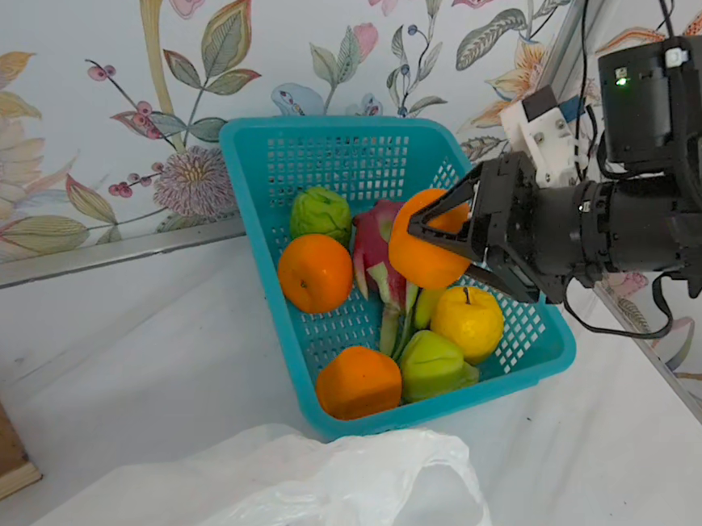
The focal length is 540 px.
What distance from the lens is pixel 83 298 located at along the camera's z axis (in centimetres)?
58.5

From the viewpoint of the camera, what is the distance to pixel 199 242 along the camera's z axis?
0.662 meters

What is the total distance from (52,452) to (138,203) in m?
0.251

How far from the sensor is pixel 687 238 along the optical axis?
25.0 cm

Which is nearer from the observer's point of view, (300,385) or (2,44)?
(300,385)

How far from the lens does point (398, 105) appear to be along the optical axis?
2.323ft

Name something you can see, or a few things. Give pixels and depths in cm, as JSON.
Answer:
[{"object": "plastic bag", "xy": [269, 488], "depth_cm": 30.0}]

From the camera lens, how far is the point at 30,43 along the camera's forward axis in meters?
0.513

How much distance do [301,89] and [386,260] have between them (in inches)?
8.03

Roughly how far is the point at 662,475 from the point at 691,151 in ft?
1.364

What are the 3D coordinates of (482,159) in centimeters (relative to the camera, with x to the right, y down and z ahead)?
(21.0, -15.3, 84.2)

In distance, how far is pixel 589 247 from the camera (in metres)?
0.313

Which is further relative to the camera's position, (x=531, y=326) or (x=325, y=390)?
(x=531, y=326)

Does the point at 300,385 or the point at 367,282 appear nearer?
the point at 300,385

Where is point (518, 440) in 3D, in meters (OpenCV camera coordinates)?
(0.174, 0.173, 0.535)

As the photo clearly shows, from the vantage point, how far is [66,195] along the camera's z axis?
61.2 cm

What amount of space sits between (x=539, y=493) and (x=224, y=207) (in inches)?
18.18

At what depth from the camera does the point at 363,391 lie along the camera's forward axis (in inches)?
18.90
